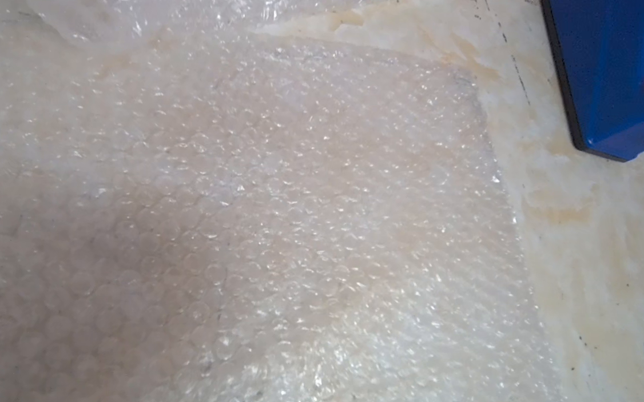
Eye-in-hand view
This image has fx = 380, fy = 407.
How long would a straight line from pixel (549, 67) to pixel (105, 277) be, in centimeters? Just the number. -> 38.3
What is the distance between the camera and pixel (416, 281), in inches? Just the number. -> 8.9
